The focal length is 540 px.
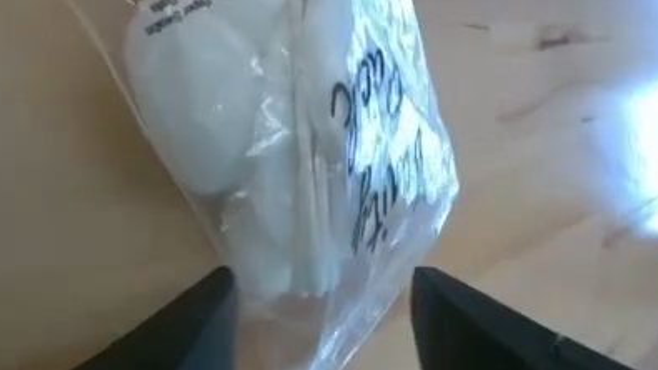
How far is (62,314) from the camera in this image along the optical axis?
0.305 feet

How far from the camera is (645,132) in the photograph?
1.017 feet

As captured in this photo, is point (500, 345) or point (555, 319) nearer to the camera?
point (500, 345)

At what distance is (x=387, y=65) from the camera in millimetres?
127

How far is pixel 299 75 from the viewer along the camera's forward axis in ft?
0.347

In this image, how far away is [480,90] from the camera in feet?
0.633

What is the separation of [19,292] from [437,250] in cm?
12.3

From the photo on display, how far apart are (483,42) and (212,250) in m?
0.129

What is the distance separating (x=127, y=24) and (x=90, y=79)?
0.043 ft

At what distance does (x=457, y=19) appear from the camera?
0.183m

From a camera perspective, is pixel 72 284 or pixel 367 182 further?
pixel 367 182

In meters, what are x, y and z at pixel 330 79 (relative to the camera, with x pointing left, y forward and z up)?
(0.000, 0.110, 0.021)

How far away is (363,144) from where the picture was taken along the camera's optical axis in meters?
0.120

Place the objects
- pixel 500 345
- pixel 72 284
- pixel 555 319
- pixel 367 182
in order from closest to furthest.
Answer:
1. pixel 500 345
2. pixel 72 284
3. pixel 367 182
4. pixel 555 319

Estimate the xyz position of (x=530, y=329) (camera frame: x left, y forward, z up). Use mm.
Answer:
(-29, 80, -21)

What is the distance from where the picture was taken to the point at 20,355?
0.088m

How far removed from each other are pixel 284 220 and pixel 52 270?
0.044 metres

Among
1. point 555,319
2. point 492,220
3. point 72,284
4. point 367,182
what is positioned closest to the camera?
point 72,284

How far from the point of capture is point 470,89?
188mm

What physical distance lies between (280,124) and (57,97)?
4.1 centimetres

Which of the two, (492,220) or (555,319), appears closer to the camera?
(492,220)

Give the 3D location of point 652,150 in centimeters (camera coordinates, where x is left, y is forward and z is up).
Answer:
(-18.2, 31.9, 1.9)
